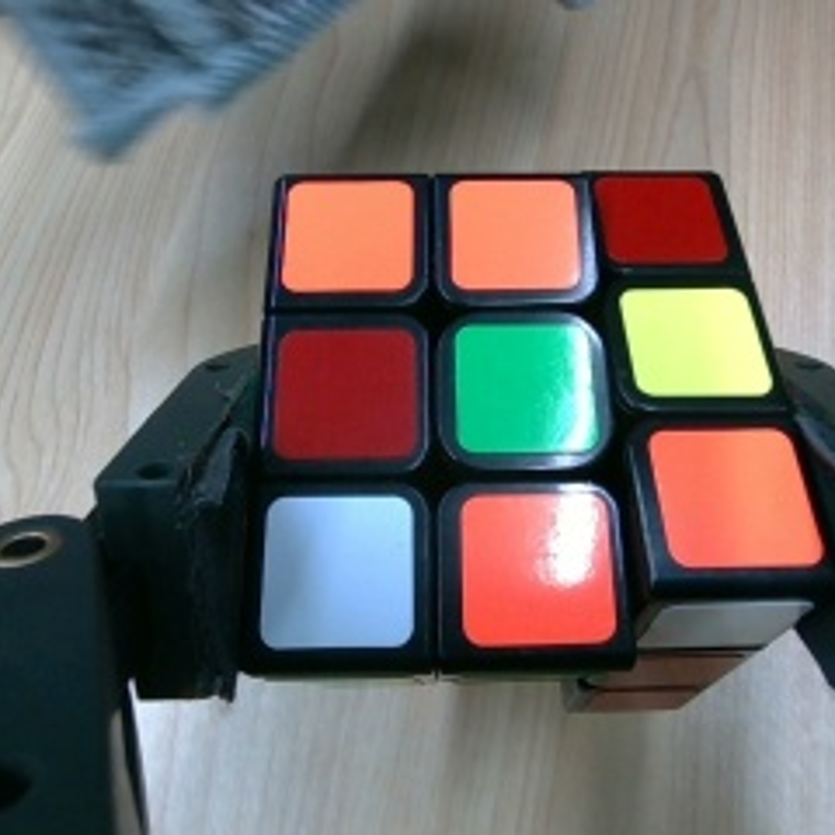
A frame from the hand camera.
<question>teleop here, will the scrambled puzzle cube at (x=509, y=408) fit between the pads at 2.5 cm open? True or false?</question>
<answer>False.</answer>
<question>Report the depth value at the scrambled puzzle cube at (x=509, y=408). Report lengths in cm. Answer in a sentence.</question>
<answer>The range from the camera to the scrambled puzzle cube at (x=509, y=408) is 8.6 cm.</answer>
